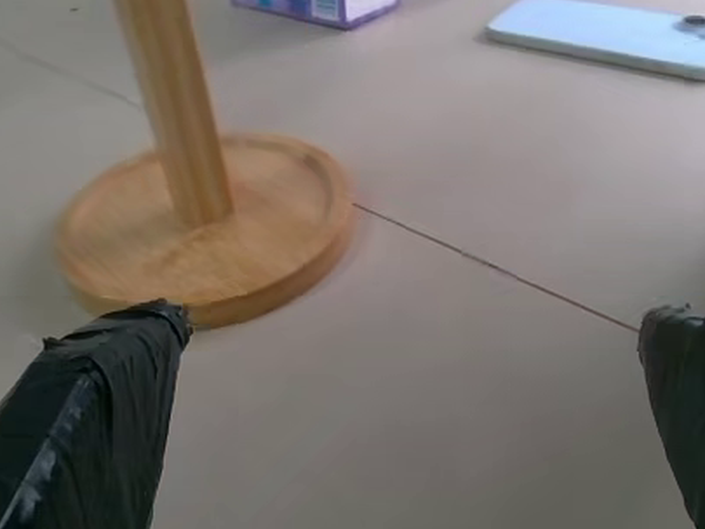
Between the spot at (x=587, y=194) and the spot at (x=188, y=101), which is further from where the shot was taken?
Answer: spot at (x=587, y=194)
Can you tell me whether the spot at (x=523, y=197) or the spot at (x=577, y=120) is closer to the camera?
Answer: spot at (x=523, y=197)
Please verify whether the lens is less than 10 cm from the spot at (x=545, y=333). (yes/no)
Answer: No
What distance separates the spot at (x=93, y=519) from the camera? I need it in centimeters.
Answer: 6.6
How long would a straight line from the spot at (x=545, y=333) to the spot at (x=523, y=197) be? I need it in centimeters.
Answer: 7.9
At what distance from the camera does the spot at (x=138, y=7) appear? I need it in centimeters.
Answer: 22.5
